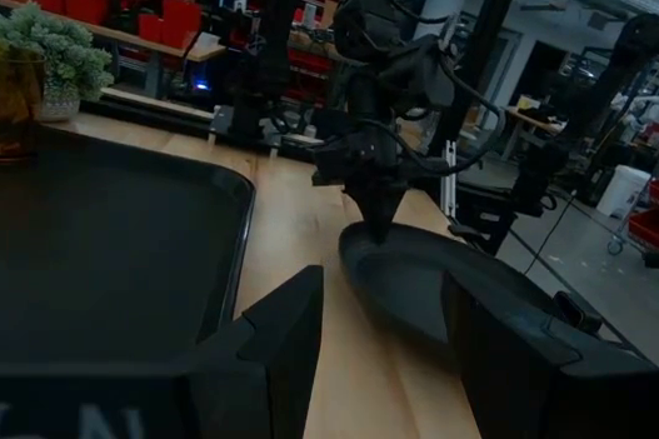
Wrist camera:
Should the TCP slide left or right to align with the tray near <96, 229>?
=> Left
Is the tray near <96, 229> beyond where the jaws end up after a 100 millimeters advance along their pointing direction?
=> Yes
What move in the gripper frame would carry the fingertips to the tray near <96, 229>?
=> Left: 264 millimeters; down: 91 millimeters; forward: 273 millimeters
